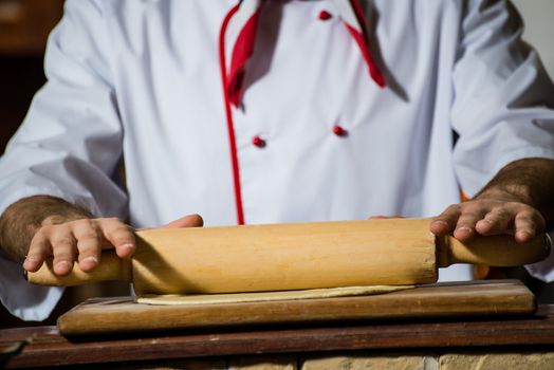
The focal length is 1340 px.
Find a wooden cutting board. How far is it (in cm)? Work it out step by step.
Location: (303, 310)
Endpoints: (58, 322), (532, 297)
Size in pixels = √((532 - 58)² + (322 - 297)²) = 475 px
Actual size ≈ 38.6 cm
Depth = focal length × actual size / size in pixels = 1340 × 38.6 / 475 = 108.9 cm
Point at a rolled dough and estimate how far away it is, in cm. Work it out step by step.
Location: (266, 296)
Endpoints: (137, 302), (412, 285)
Size in pixels = √((412 - 137)² + (302 - 285)²) = 276 px
Actual size ≈ 23.6 cm
Depth = focal length × actual size / size in pixels = 1340 × 23.6 / 276 = 114.6 cm
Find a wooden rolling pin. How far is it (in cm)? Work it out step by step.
Location: (294, 257)
Endpoints: (28, 278), (548, 244)
Size in pixels = √((548 - 28)² + (278 - 244)²) = 521 px
Actual size ≈ 46.0 cm
Depth = focal length × actual size / size in pixels = 1340 × 46.0 / 521 = 118.3 cm
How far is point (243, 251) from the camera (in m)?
1.178
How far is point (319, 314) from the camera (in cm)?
108.4
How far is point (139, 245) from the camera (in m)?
1.184
